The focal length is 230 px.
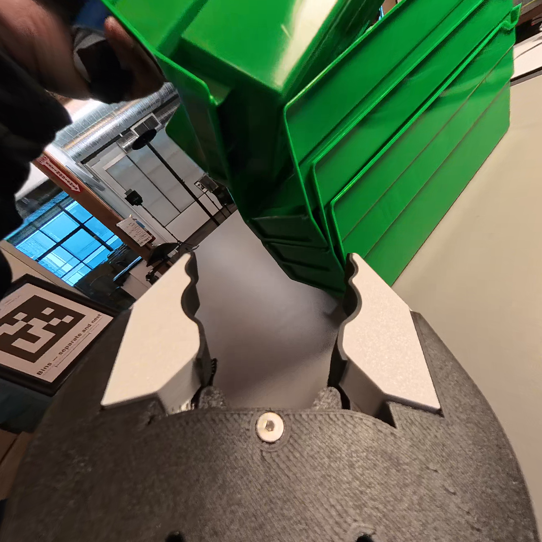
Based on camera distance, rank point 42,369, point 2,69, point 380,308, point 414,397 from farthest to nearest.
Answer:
1. point 42,369
2. point 2,69
3. point 380,308
4. point 414,397

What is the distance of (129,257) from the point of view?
4.58 m

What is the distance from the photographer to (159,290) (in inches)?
3.77

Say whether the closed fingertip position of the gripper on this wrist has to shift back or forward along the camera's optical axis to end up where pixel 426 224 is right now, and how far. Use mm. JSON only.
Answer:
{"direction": "forward", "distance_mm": 53}

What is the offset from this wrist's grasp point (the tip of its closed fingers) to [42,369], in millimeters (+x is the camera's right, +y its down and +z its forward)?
(-542, 249, 388)

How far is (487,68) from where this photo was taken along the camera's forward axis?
197 mm

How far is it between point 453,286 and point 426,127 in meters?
0.12

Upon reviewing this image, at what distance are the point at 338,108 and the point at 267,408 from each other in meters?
0.21

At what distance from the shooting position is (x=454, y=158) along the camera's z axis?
0.21 metres

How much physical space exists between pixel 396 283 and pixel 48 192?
6776 millimetres

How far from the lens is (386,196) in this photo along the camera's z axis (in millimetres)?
171

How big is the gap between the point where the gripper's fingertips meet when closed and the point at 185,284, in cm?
6.8

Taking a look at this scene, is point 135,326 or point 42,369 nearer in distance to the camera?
point 135,326

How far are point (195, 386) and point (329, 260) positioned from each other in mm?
118

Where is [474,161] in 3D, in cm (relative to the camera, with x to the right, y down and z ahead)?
(20.2, -10.9, 22.6)

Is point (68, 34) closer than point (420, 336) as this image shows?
No

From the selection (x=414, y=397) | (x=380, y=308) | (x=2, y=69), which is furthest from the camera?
(x=2, y=69)

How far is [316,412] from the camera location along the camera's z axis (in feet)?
0.17

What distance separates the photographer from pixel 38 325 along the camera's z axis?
23.61 inches

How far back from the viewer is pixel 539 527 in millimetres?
80

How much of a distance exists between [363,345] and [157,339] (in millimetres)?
67

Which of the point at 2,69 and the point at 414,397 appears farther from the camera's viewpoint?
the point at 2,69

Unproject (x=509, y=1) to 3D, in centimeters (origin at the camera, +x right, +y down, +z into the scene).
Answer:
(19.9, -22.5, 19.0)

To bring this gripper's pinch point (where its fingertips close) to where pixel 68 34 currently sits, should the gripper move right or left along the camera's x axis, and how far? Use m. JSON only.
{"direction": "left", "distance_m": 0.123}

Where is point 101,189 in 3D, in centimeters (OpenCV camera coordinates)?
(-371.9, -179.3, 498.8)

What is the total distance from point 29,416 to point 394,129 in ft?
9.47

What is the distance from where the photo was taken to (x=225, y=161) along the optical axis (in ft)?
0.49
